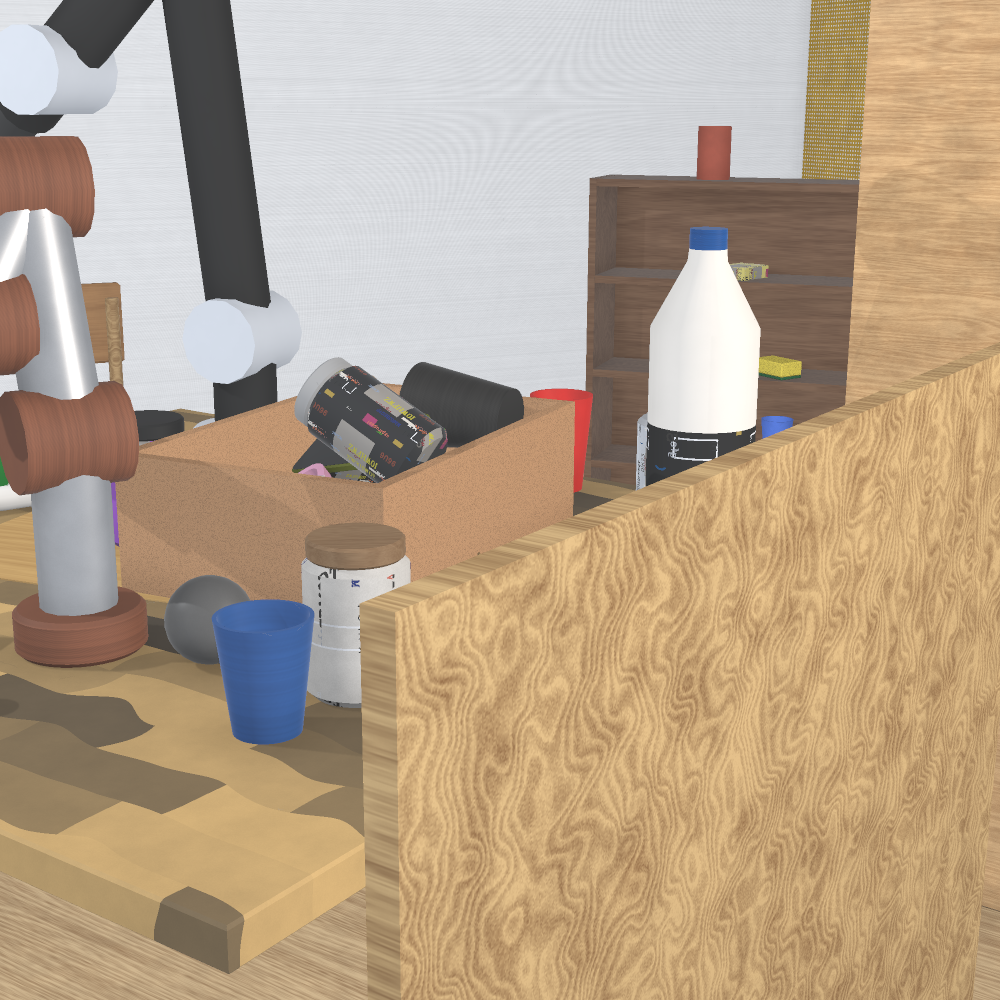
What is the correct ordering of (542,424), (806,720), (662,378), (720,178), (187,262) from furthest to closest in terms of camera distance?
(187,262)
(720,178)
(542,424)
(662,378)
(806,720)

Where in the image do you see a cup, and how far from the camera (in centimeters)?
[265, 667], 98.0 centimeters

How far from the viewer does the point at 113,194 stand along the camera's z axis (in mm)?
4620

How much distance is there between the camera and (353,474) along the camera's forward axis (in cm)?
141.4

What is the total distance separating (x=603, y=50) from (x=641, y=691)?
466.0 centimetres

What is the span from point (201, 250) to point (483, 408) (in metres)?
0.471

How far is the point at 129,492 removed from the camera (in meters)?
1.278

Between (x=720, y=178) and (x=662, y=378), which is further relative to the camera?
(x=720, y=178)

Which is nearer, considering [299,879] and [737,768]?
[299,879]

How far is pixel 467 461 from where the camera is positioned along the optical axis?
129.6 centimetres

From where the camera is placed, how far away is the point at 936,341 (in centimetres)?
225.4

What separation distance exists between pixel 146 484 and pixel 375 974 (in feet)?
2.132

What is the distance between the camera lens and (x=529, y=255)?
207.47 inches

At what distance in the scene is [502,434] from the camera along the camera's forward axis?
1.354 m

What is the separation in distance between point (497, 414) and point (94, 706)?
1.714ft

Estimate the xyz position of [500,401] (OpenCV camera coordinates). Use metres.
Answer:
(0.000, -0.094, 1.444)

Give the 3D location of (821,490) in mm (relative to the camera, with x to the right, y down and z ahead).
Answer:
(217, -6, 1028)

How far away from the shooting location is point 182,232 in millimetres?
4737
